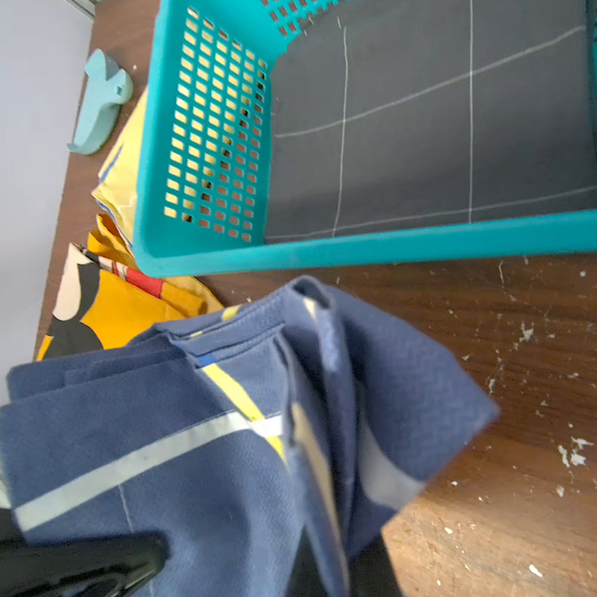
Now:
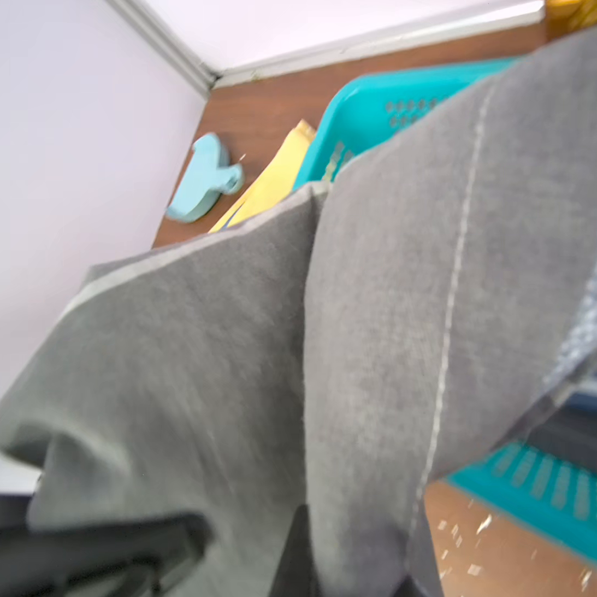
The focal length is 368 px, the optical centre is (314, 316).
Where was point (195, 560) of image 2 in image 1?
moved
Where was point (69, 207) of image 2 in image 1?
out of view
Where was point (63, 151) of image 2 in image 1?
out of view
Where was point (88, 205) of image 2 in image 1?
out of view
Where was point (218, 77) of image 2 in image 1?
out of view
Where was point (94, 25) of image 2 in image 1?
out of view
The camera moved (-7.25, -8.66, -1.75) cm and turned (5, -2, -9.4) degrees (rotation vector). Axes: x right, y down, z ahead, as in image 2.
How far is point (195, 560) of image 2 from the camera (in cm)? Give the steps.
Match in image 1: it moved, so can't triangulate
Estimated depth ≈ 11.4 cm
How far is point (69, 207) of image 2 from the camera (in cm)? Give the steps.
Match in image 1: out of view, so can't triangulate
Estimated depth ≈ 55.9 cm
